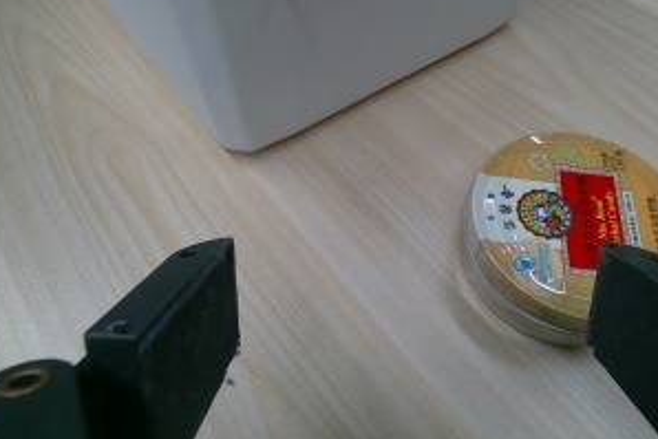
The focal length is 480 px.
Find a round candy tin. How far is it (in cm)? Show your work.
Pixel: (566, 195)
Opposite edges: (477, 291), (654, 168)
Span in the image = √((654 - 477)² + (291 - 168)²) = 216 px
True span ≈ 7.3 cm
Depth = focal length × true span / span in the image = 480 × 7.3 / 216 = 16.2 cm
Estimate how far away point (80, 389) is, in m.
0.062
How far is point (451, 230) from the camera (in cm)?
17.4
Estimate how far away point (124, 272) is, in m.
0.160
